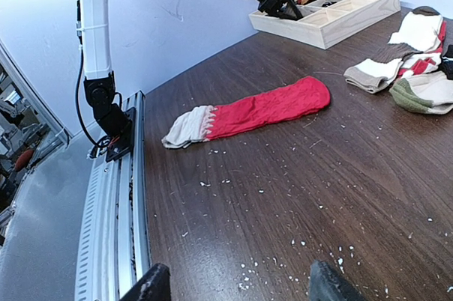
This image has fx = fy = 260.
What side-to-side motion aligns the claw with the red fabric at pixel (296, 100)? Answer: right 8.7 cm
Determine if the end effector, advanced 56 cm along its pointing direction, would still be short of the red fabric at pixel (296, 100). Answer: no
